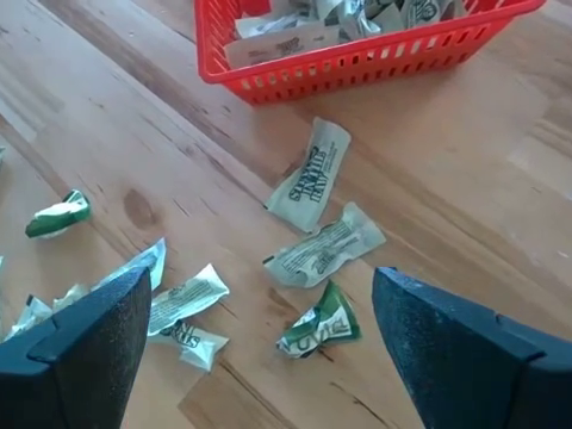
lateral offset of the packet near <304, 262> from the gripper fingers, in inches? Answer in a sentence.
My estimate is 1.2 inches to the right.

In this image, how far are the gripper's fingertips from the small square red plastic bin near <429, 48>, in inches? Tell me briefly.
6.2 inches.

Along the tool's pointing axis, how far past the tip is the packet near <304, 262>, in inches? Tell me briefly.
Approx. 3.8 inches.

